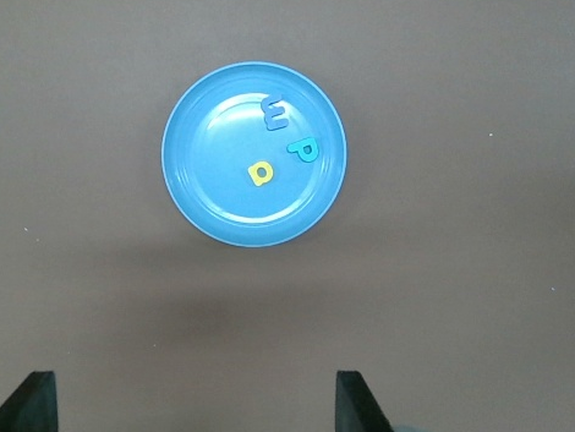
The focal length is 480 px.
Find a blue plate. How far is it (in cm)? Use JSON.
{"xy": [255, 138], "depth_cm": 52.2}
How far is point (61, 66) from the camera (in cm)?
51.9
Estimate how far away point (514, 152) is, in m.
0.53
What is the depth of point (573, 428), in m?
0.57
